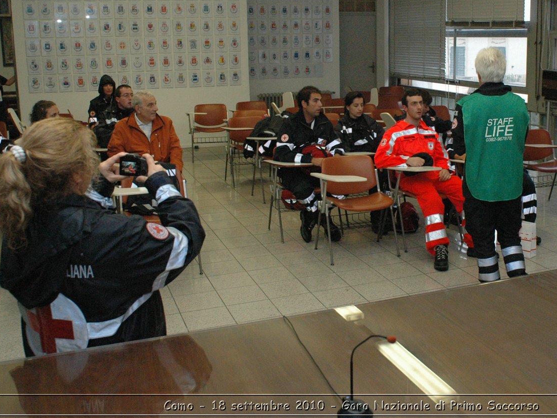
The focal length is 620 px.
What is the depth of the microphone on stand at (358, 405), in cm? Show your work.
Endpoints: (377, 334), (351, 417)
Actual size ≈ 19.7 cm
Apparent size = sqrt((377 - 351)^2 + (417 - 334)^2) = 87 px
Depth = focal length * actual size / apparent size = 620 * 19.7 / 87 = 140.4 cm
